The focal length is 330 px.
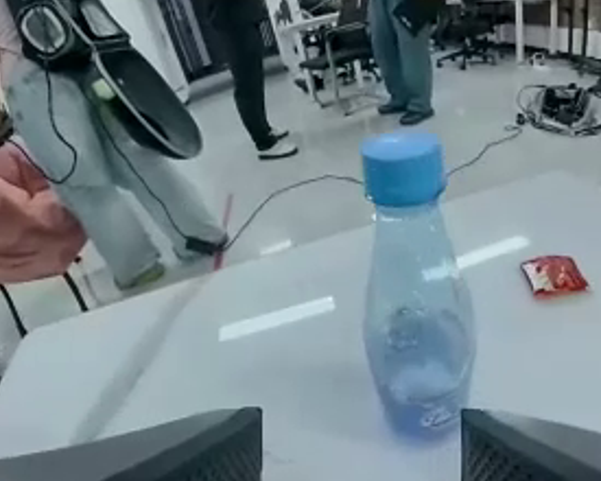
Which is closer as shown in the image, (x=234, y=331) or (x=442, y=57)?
(x=234, y=331)

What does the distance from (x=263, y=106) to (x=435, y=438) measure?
82.18 inches

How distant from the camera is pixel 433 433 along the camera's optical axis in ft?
0.694

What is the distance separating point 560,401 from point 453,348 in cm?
16.8

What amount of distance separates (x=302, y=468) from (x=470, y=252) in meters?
0.301

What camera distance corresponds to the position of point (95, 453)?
2.77 inches

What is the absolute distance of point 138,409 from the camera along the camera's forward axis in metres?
0.335

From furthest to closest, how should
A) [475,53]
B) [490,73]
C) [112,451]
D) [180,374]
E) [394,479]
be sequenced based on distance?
[475,53], [490,73], [180,374], [394,479], [112,451]

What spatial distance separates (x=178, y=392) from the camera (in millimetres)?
340

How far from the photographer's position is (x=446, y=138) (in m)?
1.651

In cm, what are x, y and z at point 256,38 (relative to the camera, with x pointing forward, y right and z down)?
(179.6, -28.7, -118.4)

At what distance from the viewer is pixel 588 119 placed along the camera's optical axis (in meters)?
1.368

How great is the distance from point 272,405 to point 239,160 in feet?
6.836

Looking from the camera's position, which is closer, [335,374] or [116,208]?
[335,374]

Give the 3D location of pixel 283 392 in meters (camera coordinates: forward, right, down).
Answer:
(0.305, -0.020, 0.146)

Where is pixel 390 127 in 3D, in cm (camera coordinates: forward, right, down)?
(199.3, 55.7, -72.6)

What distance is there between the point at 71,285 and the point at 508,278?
141.5cm

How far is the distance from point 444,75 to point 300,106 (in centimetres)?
145.2

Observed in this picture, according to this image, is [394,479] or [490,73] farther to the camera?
[490,73]

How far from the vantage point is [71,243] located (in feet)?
3.936

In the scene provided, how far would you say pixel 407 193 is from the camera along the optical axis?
11.0cm

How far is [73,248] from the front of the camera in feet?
3.975

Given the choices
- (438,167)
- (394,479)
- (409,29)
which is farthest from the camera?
(409,29)
